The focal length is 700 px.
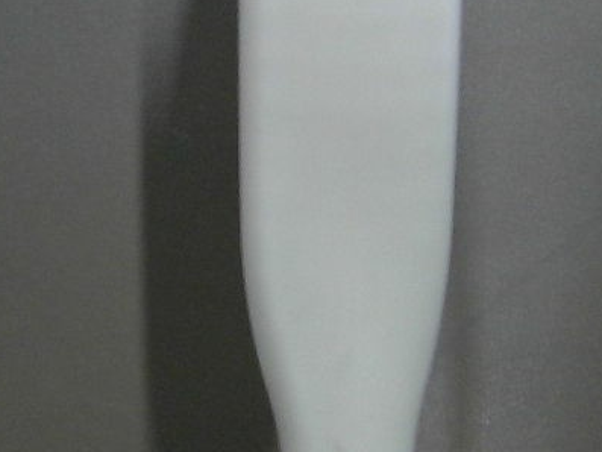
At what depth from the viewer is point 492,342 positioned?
21.6cm

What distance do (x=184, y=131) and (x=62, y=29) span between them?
47 millimetres

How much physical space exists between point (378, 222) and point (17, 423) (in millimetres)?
143

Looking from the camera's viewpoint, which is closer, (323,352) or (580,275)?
(323,352)

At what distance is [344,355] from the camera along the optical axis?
12.3cm

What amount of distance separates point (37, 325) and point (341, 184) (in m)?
0.127

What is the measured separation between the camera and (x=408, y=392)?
0.126 metres

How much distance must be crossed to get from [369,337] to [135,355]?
0.353ft

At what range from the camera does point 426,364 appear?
0.129m

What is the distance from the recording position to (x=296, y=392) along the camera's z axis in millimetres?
124

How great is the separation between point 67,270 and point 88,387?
0.116 feet

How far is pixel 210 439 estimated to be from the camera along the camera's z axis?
21.2 centimetres

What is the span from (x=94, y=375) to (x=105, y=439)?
0.063 feet

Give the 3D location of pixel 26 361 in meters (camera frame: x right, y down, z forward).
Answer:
(-0.081, 0.040, 0.208)

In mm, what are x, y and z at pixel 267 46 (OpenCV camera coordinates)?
(-6, -31, 120)

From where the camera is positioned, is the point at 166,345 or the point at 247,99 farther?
the point at 166,345

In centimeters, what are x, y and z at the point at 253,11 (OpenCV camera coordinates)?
(-0.8, -3.8, 12.1)

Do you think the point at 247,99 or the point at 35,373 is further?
the point at 35,373

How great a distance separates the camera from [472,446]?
218 millimetres

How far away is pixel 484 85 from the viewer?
21.2 cm

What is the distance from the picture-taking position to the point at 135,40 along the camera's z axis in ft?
0.670
